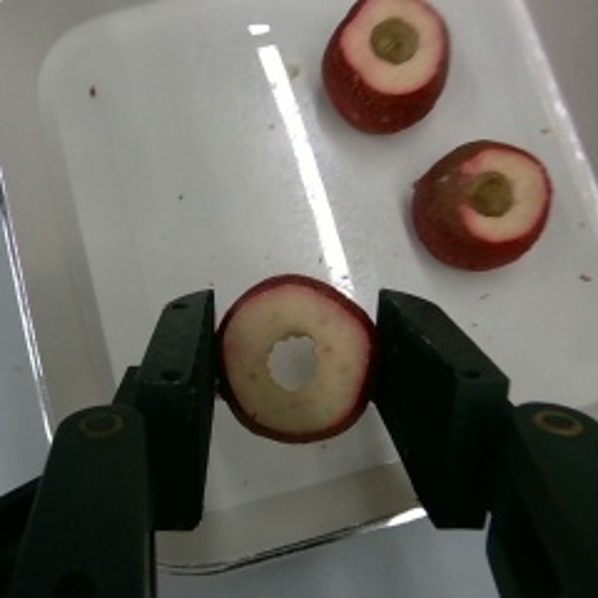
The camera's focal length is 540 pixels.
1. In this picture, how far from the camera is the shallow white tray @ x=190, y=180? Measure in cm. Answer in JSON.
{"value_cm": 14.0}
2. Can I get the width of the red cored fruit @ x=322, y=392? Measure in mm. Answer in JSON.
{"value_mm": 23}
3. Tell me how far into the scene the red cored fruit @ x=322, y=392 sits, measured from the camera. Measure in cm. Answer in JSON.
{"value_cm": 8.2}
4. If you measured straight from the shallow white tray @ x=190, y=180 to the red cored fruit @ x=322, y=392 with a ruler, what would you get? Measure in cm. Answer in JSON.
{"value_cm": 7.7}
